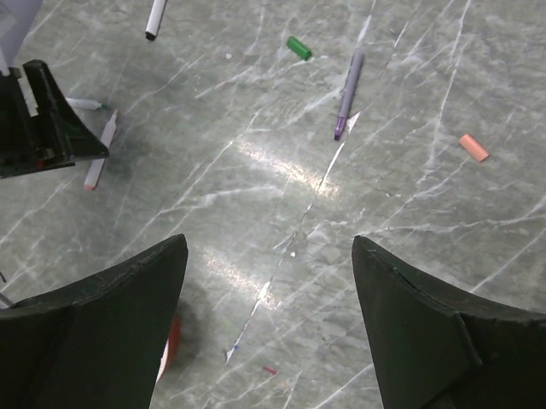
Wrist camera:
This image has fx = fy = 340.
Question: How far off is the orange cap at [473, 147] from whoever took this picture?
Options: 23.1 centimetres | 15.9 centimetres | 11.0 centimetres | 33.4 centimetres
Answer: 33.4 centimetres

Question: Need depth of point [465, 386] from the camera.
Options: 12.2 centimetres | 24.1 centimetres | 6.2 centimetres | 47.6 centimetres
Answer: 6.2 centimetres

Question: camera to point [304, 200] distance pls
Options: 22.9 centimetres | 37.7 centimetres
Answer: 37.7 centimetres

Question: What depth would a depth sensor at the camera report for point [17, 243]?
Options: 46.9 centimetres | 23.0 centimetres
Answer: 46.9 centimetres

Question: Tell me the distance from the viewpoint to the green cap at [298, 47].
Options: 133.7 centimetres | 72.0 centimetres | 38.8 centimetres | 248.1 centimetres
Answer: 38.8 centimetres

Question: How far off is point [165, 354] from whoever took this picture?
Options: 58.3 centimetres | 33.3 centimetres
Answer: 33.3 centimetres

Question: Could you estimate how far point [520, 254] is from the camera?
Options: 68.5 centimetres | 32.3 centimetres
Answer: 32.3 centimetres

